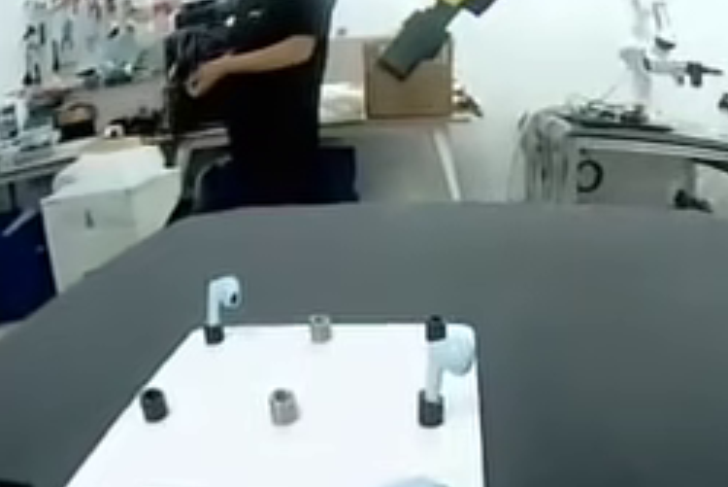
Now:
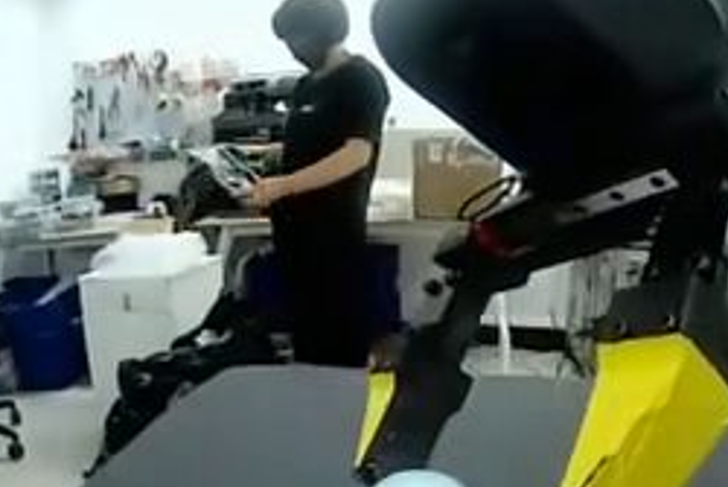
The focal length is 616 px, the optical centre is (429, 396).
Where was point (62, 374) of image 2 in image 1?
[30, 301]
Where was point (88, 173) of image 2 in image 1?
[45, 105]
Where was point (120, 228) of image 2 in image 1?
[79, 152]
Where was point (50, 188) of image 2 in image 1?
[8, 124]
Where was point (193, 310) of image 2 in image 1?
[154, 218]
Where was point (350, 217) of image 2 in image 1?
[302, 111]
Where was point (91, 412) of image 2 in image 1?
hidden
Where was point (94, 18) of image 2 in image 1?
out of view
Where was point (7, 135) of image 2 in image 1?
out of view
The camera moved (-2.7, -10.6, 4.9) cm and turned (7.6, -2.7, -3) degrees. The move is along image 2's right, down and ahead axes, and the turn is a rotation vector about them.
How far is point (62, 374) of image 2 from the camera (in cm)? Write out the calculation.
Same point in image 1: (30, 301)
Lens distortion: too large to triangulate
Depth by eye ~ 260.5 cm
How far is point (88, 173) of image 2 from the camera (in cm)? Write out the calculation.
Same point in image 1: (45, 105)
Lens distortion: too large to triangulate
Depth by eye ~ 299.1 cm
